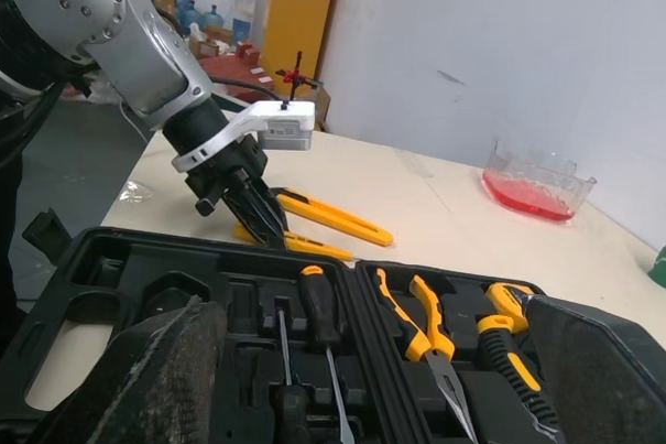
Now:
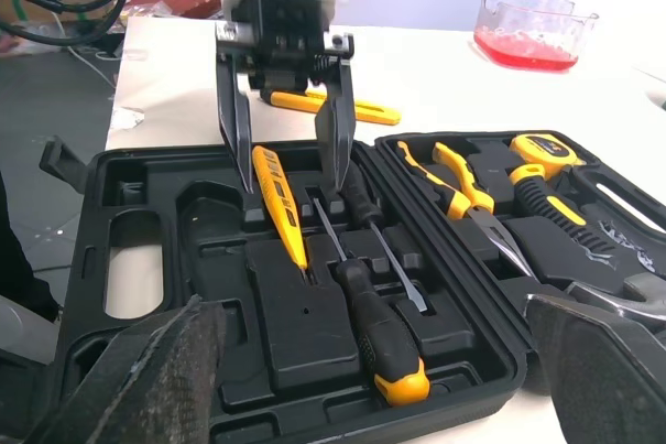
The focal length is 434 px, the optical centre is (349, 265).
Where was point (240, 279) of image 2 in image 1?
hidden
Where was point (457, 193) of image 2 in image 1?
[420, 332]
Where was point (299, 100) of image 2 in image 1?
[302, 207]
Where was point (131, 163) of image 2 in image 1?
[118, 241]
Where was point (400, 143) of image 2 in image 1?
[379, 270]
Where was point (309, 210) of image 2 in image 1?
[272, 323]
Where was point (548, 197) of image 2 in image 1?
[509, 354]
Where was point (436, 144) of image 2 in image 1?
[414, 277]
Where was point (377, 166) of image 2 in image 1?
[349, 290]
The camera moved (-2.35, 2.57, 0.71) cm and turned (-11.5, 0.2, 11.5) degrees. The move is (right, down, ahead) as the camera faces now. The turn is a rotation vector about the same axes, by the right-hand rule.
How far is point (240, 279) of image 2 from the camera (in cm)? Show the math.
Same point in image 1: hidden, so can't triangulate
Depth by eye: about 23.9 cm
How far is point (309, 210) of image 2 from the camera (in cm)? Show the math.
Same point in image 1: (272, 323)
Lens distortion: small
Without the rotation = (272, 323) rotated by (11.5, -0.2, -11.5) degrees = (276, 250)
Disparity in y = 250 - 210 = 40 px
Pixels from centre = 250 - 265 = -15 px
Depth = (focal length * move down - pixels from centre * move ahead) / disparity = (434 * 2.57 - (-15) * 0.71) / 40 = (1115.38 - (-10.65)) / 40 = 1126.03 / 40 = 28.2 cm
